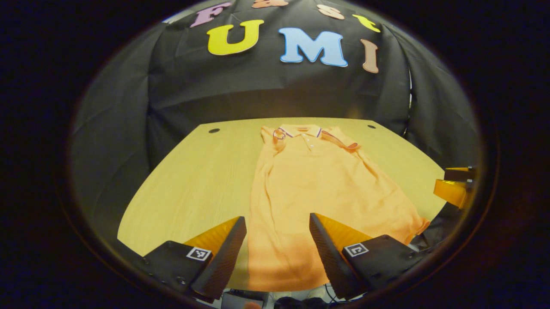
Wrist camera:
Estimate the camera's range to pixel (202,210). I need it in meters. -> 0.24 m
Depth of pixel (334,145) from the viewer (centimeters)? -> 46 cm
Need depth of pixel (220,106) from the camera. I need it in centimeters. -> 71 cm
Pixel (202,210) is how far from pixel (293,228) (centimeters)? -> 19 cm
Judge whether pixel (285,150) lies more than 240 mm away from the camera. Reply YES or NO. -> YES
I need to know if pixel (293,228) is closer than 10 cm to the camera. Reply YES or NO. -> NO
